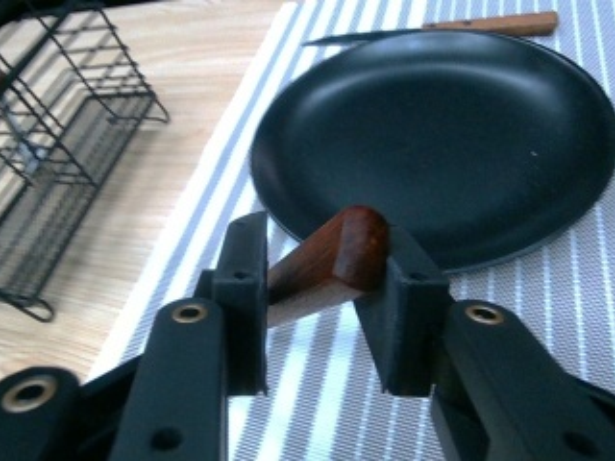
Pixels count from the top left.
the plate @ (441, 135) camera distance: 285 mm
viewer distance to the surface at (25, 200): 345 mm
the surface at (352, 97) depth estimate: 325 mm
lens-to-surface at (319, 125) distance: 313 mm
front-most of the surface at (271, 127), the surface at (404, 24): the surface at (271, 127)
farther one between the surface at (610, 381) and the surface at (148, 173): the surface at (148, 173)
